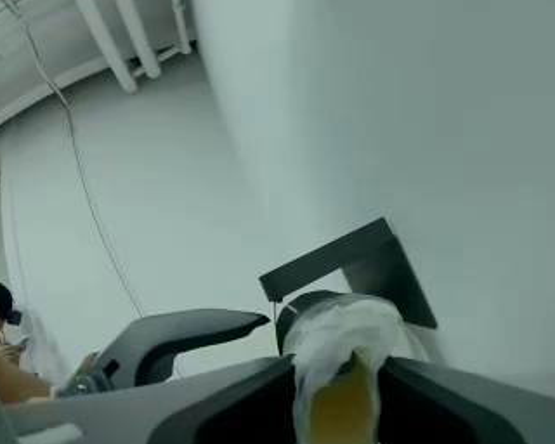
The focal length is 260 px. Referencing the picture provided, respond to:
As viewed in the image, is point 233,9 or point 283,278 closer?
point 283,278

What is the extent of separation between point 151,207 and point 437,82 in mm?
1479

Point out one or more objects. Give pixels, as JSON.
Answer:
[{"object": "toilet paper roll", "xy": [339, 424]}]

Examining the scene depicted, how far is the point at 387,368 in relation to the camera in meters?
0.083

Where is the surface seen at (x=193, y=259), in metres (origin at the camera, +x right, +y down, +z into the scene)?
(-0.420, 0.180, 1.328)

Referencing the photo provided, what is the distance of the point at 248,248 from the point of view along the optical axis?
4.402 ft

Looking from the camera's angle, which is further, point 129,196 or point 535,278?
point 129,196

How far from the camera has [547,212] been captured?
6.5cm

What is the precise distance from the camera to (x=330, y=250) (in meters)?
0.178

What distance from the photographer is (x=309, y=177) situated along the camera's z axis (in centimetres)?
33.5

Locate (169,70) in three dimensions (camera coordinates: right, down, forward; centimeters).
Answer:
(-72.8, -94.8, 158.1)

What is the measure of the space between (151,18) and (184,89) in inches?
17.78

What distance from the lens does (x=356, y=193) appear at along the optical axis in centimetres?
22.0

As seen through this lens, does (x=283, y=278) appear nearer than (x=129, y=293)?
Yes

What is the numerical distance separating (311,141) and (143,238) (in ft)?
4.263

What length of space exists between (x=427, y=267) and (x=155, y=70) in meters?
1.806

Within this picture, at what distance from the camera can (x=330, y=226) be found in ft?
1.071

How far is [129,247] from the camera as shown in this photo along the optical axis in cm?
133.3
